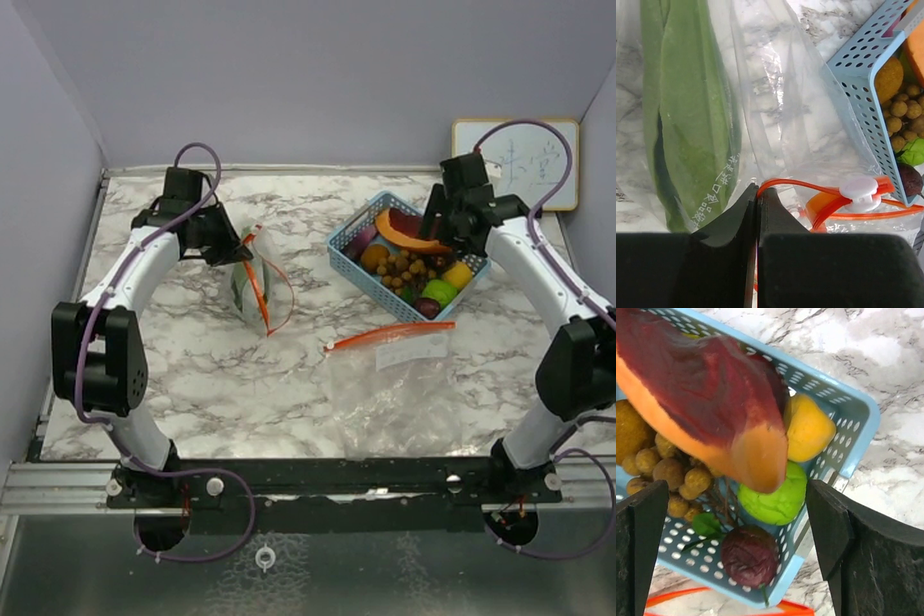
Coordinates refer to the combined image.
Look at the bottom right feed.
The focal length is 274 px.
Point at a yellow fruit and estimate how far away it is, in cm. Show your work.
Location: (807, 429)
Opposite edges: (807, 395), (813, 459)
Span in pixels = sqrt((813 - 807)**2 + (459 - 395)**2) = 64 px
Real span ~ 6.0 cm
Distance = focal length * real span / span in pixels = 274 * 6.0 / 64 = 25.7 cm
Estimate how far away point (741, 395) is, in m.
0.142
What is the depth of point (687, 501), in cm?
26.1
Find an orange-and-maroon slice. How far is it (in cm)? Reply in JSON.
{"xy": [693, 394], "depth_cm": 17.5}
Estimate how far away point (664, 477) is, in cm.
23.5
